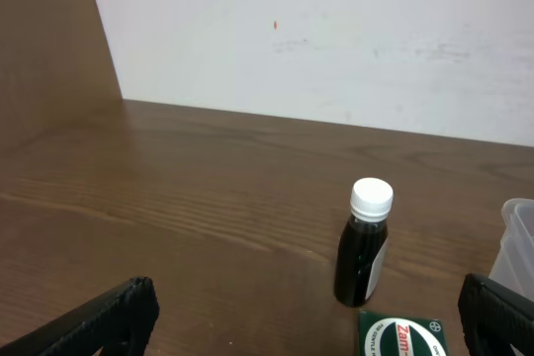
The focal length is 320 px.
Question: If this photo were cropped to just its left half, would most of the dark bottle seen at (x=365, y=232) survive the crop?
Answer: no

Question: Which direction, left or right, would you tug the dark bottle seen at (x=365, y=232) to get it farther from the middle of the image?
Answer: right

